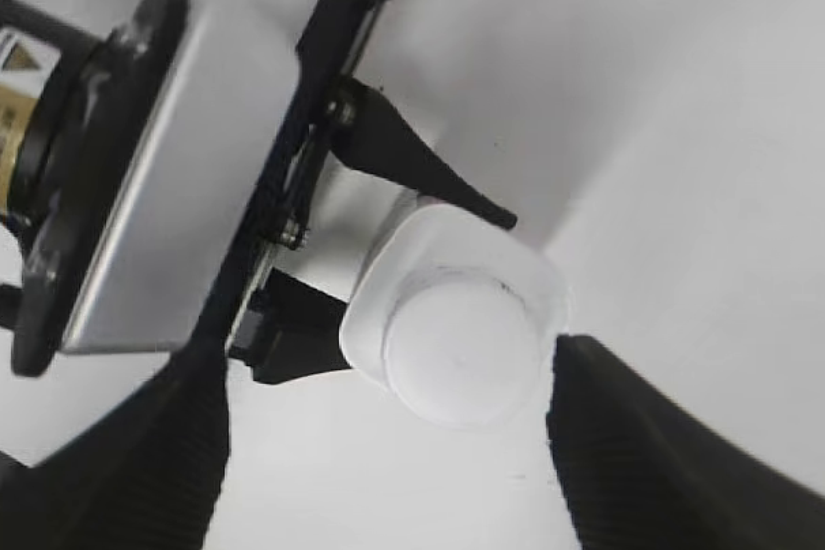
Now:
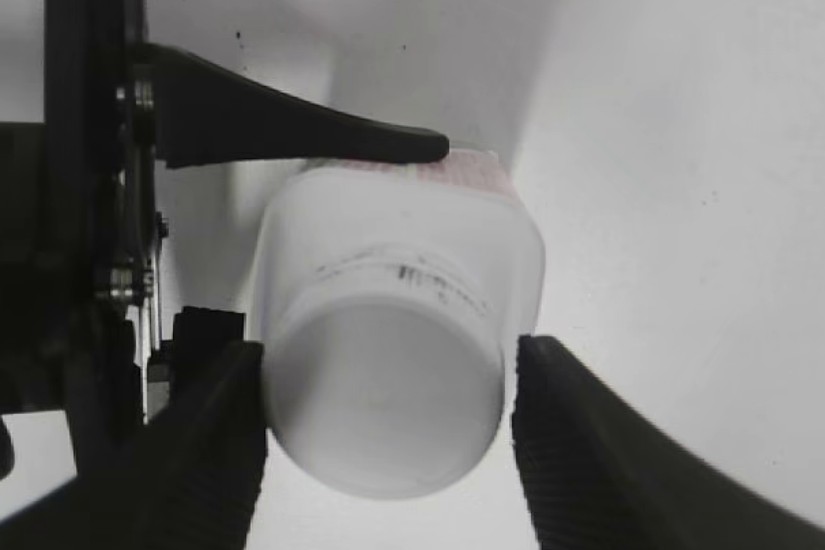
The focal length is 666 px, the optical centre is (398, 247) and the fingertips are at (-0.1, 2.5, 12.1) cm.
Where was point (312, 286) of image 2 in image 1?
[437, 276]
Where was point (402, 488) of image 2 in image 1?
[460, 420]
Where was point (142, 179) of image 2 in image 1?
[310, 167]
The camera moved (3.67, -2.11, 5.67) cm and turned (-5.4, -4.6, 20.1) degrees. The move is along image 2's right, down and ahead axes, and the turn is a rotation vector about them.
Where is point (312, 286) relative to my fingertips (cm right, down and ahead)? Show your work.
Same point in image 1: (437, 276)
Lens distortion: small
With the camera's turn undone = (437, 276) rotated by (5.4, 4.6, -20.1) degrees = (487, 190)
Shift in x = 487 - 312 = 175 px
Pixels from centre = 487 - 398 = 89 px
Depth = (focal length * move right - pixels from centre * move ahead) / shift = (666 * 3.67 - 89 * 5.67) / 175 = (2444.22 - 504.63) / 175 = 1939.59 / 175 = 11.1 cm
Right of the camera = (x - centre x) * depth / focal length = (312 - 398) * 11.1 / 666 = -1.4 cm
Down from the camera = (y - centre y) * depth / focal length = (286 - 247) * 11.1 / 666 = 0.6 cm
From the fingertips = (right, down, depth) - fingertips = (-1.4, 0.6, 11.1) - (-0.1, 2.5, 12.1) = (-1.3, -1.9, -1.0) cm
Between the fingers? no
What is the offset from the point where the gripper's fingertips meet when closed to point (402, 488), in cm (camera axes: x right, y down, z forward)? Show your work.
Same point in image 1: (460, 420)
Lens distortion: small
With the camera's turn undone = (460, 420) rotated by (5.4, 4.6, -20.1) degrees = (557, 317)
Shift in y = 317 - 488 = -171 px
Pixels from centre = 317 - 247 = 70 px
Depth = (focal length * move down - pixels from centre * move ahead) / shift = (666 * (-2.11) - 70 * 5.67) / (-171) = (-1405.26 - 396.9) / (-171) = -1802.16 / (-171) = 10.5 cm
Right of the camera = (x - centre x) * depth / focal length = (402 - 398) * 10.5 / 666 = 0.1 cm
Down from the camera = (y - centre y) * depth / focal length = (488 - 247) * 10.5 / 666 = 3.8 cm
From the fingertips = (right, down, depth) - fingertips = (0.1, 3.8, 10.5) - (-0.1, 2.5, 12.1) = (0.2, 1.3, -1.6) cm
Between the fingers? yes
